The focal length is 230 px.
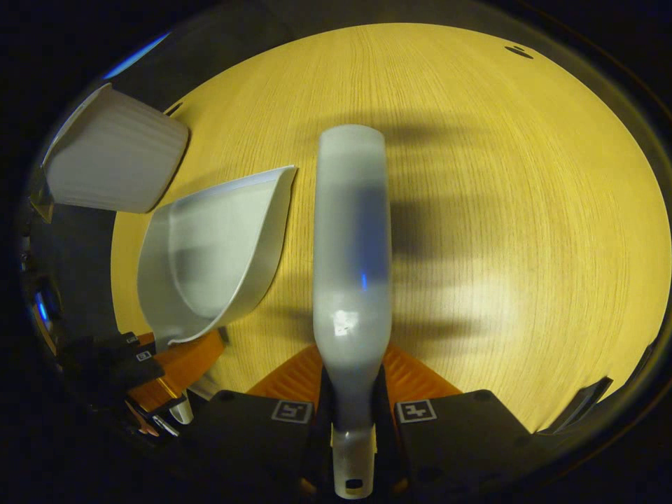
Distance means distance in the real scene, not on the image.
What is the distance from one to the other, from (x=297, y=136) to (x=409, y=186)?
112 mm

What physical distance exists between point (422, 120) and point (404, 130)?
20 millimetres

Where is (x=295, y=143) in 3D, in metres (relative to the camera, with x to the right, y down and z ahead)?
(-0.036, -0.108, 0.173)

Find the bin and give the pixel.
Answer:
[110, 164]

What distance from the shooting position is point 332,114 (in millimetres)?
164

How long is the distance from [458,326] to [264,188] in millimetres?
193

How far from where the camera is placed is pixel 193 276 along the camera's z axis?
0.200 metres

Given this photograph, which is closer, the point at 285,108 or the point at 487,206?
the point at 487,206

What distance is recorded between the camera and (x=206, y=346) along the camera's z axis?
15.3cm

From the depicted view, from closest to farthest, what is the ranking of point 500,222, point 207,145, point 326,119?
point 500,222
point 326,119
point 207,145

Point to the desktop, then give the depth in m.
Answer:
[526,210], 0.109 m

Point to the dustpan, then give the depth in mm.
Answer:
(211,259), 192 mm

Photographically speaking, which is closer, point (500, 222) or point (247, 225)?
point (500, 222)

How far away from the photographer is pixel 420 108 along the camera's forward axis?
138mm

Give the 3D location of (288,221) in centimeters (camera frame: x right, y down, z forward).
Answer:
(-3.7, -2.7, 16.9)

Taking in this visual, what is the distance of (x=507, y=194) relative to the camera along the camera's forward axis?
4.52 inches

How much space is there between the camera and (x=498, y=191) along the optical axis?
0.385 ft

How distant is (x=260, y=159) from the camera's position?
0.611ft

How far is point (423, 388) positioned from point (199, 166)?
32.3cm

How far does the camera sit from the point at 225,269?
0.186 m
